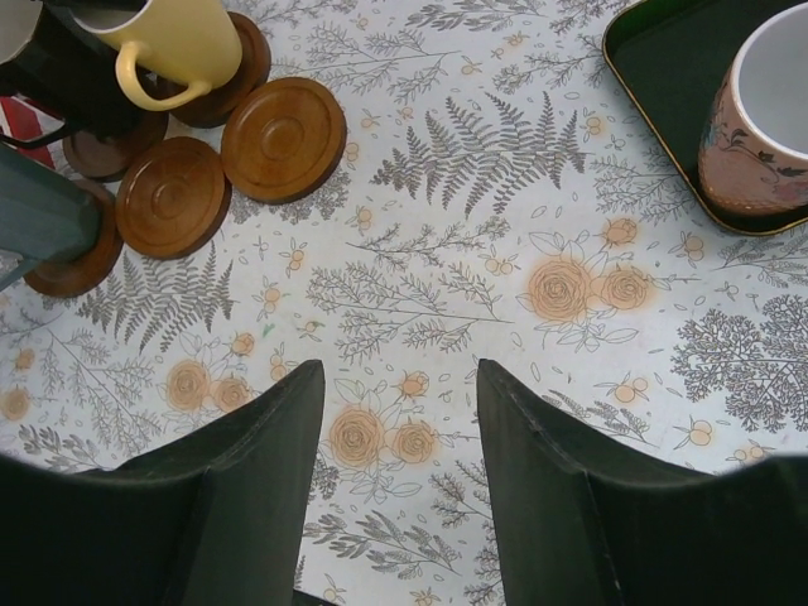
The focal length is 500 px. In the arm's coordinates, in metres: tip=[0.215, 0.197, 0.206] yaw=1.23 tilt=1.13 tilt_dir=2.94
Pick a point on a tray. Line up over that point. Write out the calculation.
Tray: at (669, 49)
Spot straight below the gripper: (481, 404)
Offset right in the image ~ 0.140 m
Offset up in the image ~ 0.241 m
Image right, in the arm's axes = (cos(yaw), sin(yaw)) = (cos(1.23), sin(1.23)) = (0.334, 0.942)
Image up, in the arm's axes = (-sin(yaw), cos(yaw)) = (-0.942, 0.334)
Move = offset right * image right + offset up * image up = 0.140 * (0.334, 0.942) + 0.241 * (-0.942, 0.334) = (-0.180, 0.212) m
New position = tip + move = (0.215, 0.197) + (-0.180, 0.212) = (0.035, 0.409) m
Distance to move = sqrt((-0.180)**2 + 0.212**2) = 0.278 m
Lined up to begin with (within 0.02 m)? 0.278 >= 0.02, so no
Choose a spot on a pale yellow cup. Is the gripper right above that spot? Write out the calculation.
Pale yellow cup: at (186, 41)
Spot straight below the gripper: (481, 404)
Offset right in the image ~ -0.191 m
Offset up in the image ~ 0.253 m
Image right, in the arm's axes = (cos(yaw), sin(yaw)) = (cos(1.23), sin(1.23)) = (0.334, 0.942)
Image up, in the arm's axes = (-sin(yaw), cos(yaw)) = (-0.942, 0.334)
Move = offset right * image right + offset up * image up = -0.191 * (0.334, 0.942) + 0.253 * (-0.942, 0.334) = (-0.302, -0.095) m
New position = tip + move = (0.215, 0.197) + (-0.302, -0.095) = (-0.087, 0.102) m
Distance to move = sqrt((-0.302)**2 + (-0.095)**2) = 0.317 m
Lined up (within 0.02 m)? 0.317 >= 0.02, so no
